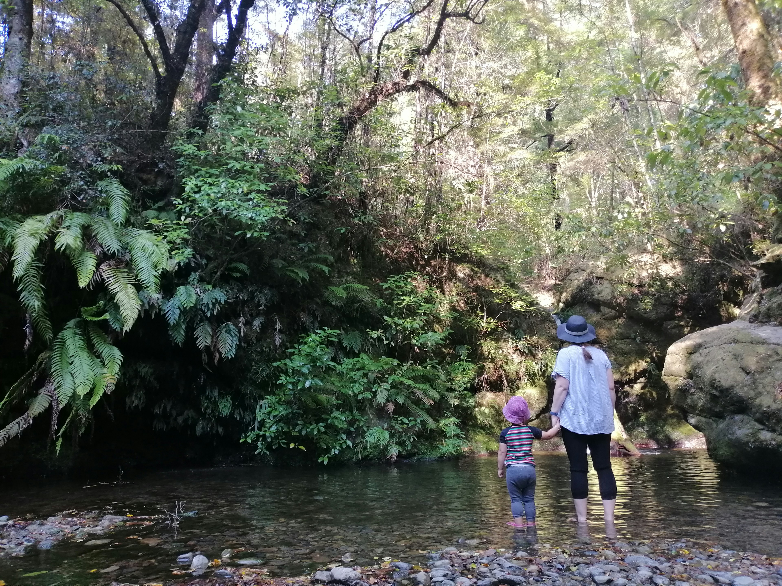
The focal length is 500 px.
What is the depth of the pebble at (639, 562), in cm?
320.5
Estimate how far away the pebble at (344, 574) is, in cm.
302.3
